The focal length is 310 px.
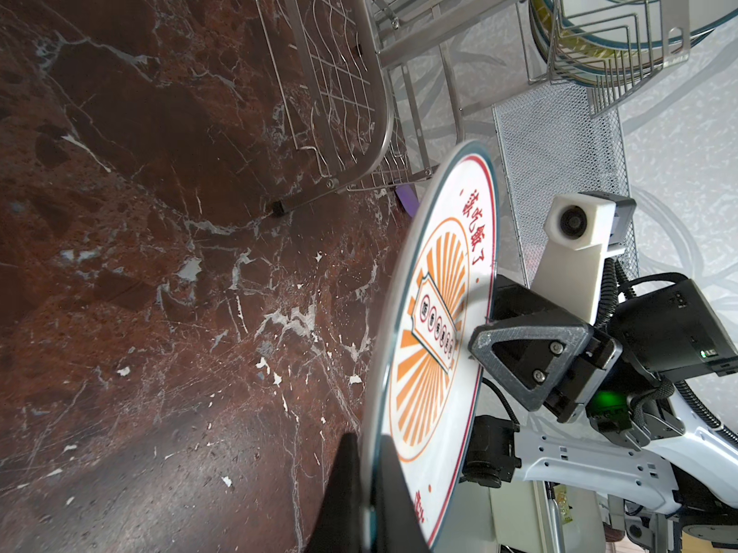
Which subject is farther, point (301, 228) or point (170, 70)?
point (301, 228)

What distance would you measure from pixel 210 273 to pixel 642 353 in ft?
1.152

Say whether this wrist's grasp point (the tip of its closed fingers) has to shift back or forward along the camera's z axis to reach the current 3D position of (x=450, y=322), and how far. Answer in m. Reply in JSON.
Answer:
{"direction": "forward", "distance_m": 0.074}

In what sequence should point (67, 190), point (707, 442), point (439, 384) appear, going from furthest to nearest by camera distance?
1. point (707, 442)
2. point (67, 190)
3. point (439, 384)

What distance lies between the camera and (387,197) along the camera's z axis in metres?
0.574

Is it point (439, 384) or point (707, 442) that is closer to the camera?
point (439, 384)

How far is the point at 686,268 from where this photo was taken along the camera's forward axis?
1.899 feet

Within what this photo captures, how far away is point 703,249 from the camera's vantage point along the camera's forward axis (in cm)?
56.1

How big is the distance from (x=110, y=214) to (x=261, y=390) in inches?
6.80

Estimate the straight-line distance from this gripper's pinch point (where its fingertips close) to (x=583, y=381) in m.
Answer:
0.183

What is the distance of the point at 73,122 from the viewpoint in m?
0.198

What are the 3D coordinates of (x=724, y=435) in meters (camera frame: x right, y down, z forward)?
(0.377, 0.158, 0.321)

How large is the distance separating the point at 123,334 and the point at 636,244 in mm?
801

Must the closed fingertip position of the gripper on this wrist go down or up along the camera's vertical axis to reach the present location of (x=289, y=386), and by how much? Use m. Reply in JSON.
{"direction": "down", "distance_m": 0.053}

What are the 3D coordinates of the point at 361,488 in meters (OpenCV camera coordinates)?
(-0.002, 0.047, 0.073)

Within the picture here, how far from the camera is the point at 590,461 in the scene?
16.84 inches

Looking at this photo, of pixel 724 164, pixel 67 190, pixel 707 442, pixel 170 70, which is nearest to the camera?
pixel 67 190

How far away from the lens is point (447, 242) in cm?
14.4

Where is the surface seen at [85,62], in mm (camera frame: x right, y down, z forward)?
(-187, -132, 208)

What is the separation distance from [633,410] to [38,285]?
439mm

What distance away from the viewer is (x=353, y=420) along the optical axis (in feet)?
1.293

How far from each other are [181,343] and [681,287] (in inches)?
14.80

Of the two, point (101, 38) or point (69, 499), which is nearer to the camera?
point (69, 499)

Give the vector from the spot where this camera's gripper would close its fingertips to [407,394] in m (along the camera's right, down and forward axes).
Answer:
(0.015, -0.006, 0.032)

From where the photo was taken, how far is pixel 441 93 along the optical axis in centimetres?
69.6

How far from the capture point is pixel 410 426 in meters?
0.135

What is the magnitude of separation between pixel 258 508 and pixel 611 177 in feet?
2.348
